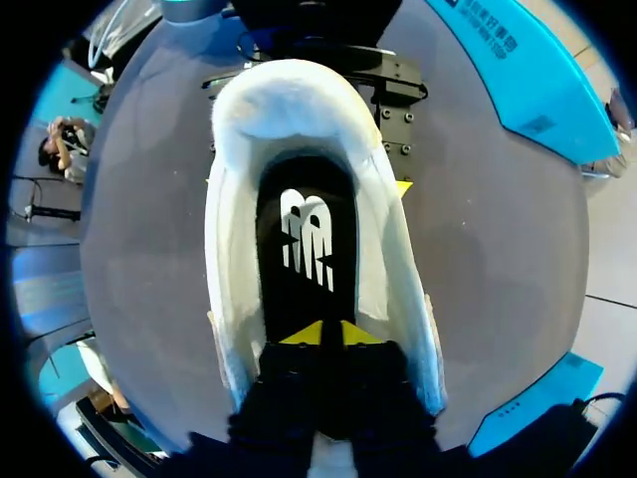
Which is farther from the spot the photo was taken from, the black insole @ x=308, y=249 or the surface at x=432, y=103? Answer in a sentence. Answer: Comparing the black insole @ x=308, y=249 with the surface at x=432, y=103, the object at greater depth is the surface at x=432, y=103.
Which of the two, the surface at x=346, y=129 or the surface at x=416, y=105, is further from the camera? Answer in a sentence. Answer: Looking at the surface at x=346, y=129 and the surface at x=416, y=105, the one further back is the surface at x=416, y=105.
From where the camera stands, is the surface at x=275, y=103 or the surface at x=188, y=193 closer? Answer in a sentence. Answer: For the surface at x=275, y=103 versus the surface at x=188, y=193, closer to the camera is the surface at x=275, y=103.
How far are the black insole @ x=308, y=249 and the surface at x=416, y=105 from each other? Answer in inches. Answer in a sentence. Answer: The actual distance between the black insole @ x=308, y=249 and the surface at x=416, y=105 is close to 6.7in.
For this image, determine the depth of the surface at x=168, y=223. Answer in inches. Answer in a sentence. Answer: The z-distance from the camera to the surface at x=168, y=223 is 6.0in.
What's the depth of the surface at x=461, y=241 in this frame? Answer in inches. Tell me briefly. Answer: From the lens, the surface at x=461, y=241 is about 6.4in away.
